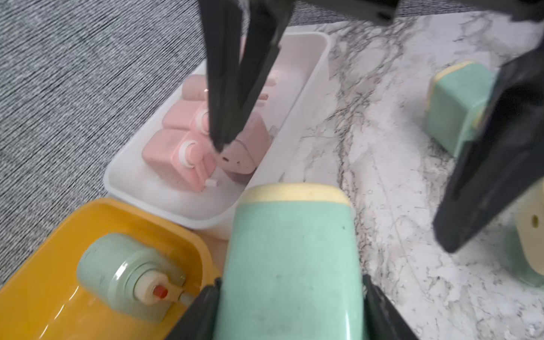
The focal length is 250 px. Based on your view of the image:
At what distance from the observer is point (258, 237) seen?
93 mm

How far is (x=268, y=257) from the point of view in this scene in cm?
8.8

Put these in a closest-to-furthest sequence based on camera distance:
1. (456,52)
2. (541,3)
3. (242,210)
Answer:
1. (541,3)
2. (242,210)
3. (456,52)

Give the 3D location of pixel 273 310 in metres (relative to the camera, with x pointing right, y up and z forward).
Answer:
(0.001, -0.040, 0.079)

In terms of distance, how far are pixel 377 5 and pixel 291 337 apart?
0.360 feet

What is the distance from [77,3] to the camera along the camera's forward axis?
43.4 cm

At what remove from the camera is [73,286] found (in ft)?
1.11

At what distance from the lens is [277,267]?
8.6 cm

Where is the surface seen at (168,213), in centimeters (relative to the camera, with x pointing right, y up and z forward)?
(-10.7, -4.2, 27.3)

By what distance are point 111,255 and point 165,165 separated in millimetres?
122

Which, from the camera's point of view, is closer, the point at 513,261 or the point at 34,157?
the point at 513,261

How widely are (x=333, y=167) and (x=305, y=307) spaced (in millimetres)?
258

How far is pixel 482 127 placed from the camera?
0.08 metres

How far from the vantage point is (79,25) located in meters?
0.44

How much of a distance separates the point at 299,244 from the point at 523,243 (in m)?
0.21

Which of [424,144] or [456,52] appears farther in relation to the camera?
[456,52]

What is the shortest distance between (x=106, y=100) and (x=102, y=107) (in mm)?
15

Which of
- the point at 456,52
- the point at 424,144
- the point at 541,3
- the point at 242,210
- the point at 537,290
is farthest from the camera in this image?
the point at 456,52

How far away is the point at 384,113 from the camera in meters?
0.35

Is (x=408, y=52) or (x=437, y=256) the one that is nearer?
(x=437, y=256)

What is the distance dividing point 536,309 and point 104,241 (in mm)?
379

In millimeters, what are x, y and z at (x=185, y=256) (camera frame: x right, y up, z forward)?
(-93, -87, 283)

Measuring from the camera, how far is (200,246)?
0.785 feet
